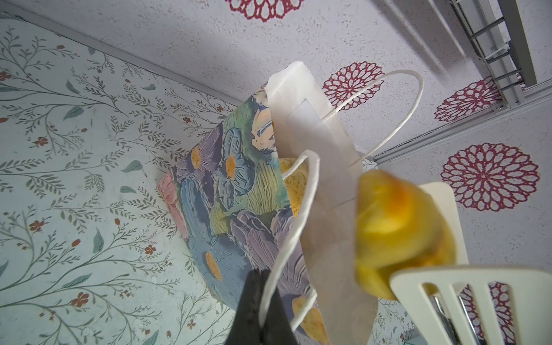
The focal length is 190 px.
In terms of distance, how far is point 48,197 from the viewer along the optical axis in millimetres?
269

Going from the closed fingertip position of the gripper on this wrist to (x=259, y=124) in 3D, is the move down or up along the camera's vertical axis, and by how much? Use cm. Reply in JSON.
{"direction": "up", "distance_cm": 8.0}

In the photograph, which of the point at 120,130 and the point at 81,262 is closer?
the point at 81,262

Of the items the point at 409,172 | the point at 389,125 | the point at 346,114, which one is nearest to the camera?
the point at 346,114

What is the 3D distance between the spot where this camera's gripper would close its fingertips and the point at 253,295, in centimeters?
2.0

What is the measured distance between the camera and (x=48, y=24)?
338 mm

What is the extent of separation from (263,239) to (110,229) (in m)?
0.283

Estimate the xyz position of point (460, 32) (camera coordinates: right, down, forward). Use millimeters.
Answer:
(444, -287, 427)

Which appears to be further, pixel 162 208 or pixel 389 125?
pixel 389 125

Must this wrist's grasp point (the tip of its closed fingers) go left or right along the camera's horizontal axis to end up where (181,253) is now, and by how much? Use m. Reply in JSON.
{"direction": "left", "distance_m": 0.136}

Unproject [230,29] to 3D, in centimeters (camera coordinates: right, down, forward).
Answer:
(-6.0, -26.8, 39.1)

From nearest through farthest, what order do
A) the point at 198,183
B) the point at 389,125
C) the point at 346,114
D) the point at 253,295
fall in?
the point at 253,295 → the point at 198,183 → the point at 346,114 → the point at 389,125

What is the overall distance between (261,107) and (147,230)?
0.300 m

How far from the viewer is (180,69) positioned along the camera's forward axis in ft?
1.516

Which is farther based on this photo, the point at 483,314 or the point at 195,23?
the point at 195,23

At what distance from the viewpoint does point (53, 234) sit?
26.0 centimetres

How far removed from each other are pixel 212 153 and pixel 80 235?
25.1 centimetres

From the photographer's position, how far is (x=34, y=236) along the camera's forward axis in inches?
9.87

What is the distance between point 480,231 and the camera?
624mm

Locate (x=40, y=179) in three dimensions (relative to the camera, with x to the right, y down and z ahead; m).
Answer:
(-0.309, 0.011, 0.271)

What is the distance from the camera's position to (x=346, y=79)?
52.4 centimetres

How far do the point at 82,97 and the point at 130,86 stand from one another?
7.9 cm

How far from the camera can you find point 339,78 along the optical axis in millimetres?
519

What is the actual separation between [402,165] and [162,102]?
940 millimetres

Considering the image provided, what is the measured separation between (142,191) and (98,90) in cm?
19.1

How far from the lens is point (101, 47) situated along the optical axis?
374 millimetres

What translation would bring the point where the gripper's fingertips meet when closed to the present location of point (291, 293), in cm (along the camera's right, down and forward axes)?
(2.0, 1.9, 2.3)
